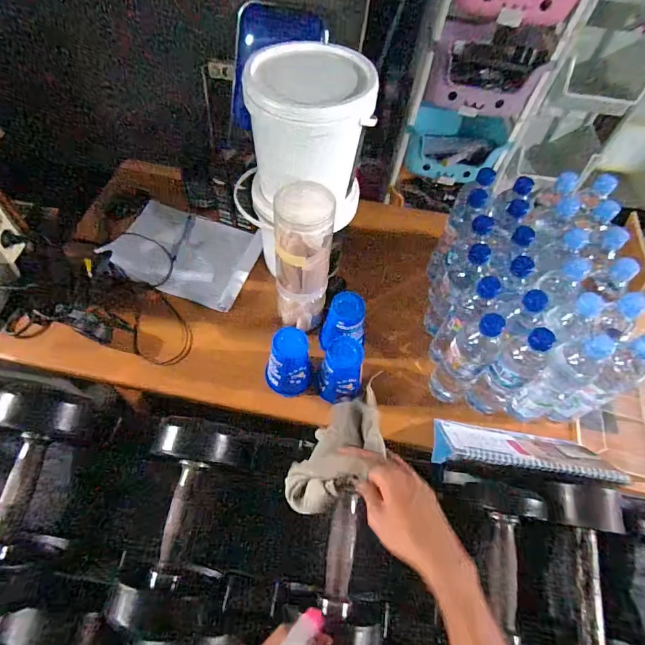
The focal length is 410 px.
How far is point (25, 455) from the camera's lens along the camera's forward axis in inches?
20.87

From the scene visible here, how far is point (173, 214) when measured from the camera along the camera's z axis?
92.4 cm

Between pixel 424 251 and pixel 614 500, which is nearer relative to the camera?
pixel 614 500

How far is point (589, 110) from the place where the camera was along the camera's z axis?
1491mm

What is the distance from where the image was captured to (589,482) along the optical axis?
0.55m

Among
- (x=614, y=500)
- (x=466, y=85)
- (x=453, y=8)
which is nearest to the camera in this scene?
(x=614, y=500)

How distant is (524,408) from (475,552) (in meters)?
0.25

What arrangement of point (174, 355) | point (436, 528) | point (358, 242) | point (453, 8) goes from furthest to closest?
point (453, 8) → point (358, 242) → point (174, 355) → point (436, 528)

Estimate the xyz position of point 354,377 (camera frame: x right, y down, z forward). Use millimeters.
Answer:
(51, 88, 666)

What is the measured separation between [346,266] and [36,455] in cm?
63.5

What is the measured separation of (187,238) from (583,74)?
147.5cm

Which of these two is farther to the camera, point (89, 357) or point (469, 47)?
point (469, 47)

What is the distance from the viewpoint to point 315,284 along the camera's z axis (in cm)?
68.3

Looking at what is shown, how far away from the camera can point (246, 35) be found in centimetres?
135.4

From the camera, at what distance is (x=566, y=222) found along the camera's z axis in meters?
0.71

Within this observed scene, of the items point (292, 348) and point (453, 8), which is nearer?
point (292, 348)

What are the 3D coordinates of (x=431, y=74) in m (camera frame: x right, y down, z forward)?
(0.345, -0.790, 1.307)

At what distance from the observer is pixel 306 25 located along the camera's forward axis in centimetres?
139.1

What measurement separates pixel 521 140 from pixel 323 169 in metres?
1.11

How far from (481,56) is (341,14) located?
484mm

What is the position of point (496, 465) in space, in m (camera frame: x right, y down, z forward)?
(0.238, 0.195, 0.573)

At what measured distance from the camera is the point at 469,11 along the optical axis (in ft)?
3.73

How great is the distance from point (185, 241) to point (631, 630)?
3.167ft
